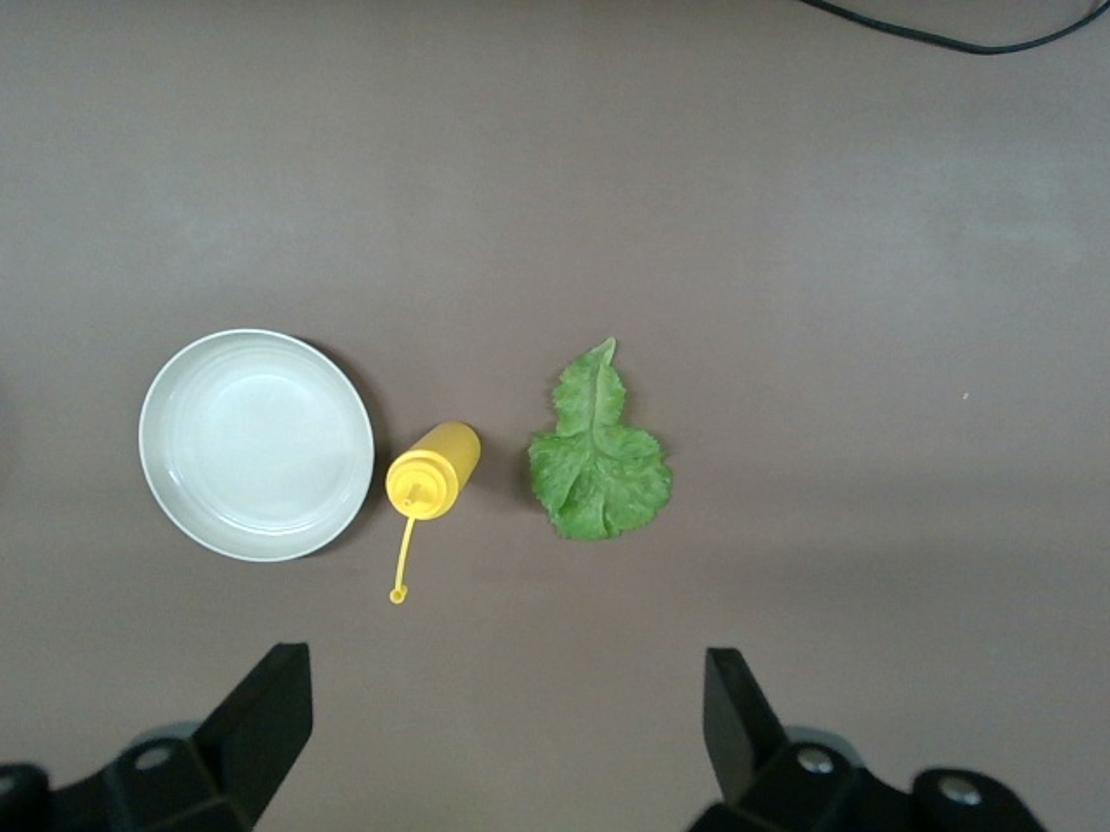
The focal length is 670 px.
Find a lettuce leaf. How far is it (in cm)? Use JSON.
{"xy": [599, 451], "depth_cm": 56.0}
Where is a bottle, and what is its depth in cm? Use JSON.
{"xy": [427, 481], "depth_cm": 42.8}
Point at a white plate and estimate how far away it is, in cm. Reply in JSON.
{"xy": [255, 444], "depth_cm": 57.9}
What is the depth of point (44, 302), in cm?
56.8
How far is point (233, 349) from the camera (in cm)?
55.8
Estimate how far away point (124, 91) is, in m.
0.541
